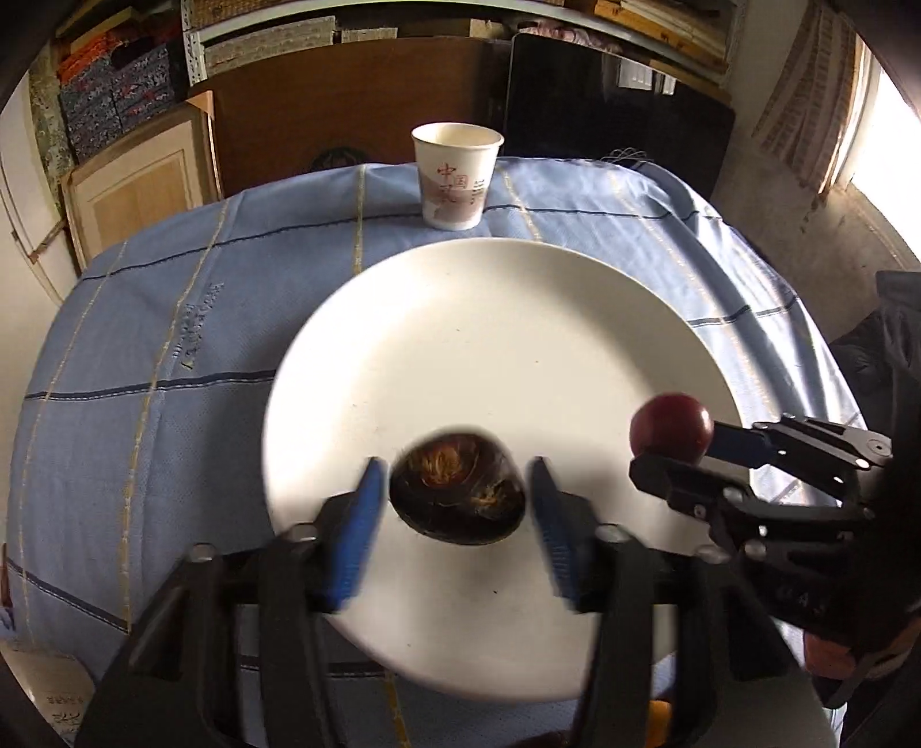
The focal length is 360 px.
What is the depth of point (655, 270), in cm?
29.1
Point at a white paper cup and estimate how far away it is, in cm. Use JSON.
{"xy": [458, 176], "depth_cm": 24.4}
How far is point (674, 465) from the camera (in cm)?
11.9
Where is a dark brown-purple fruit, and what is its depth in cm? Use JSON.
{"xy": [458, 495], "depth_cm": 10.3}
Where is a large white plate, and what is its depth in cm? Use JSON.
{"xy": [490, 323], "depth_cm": 22.2}
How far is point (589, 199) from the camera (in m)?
0.35
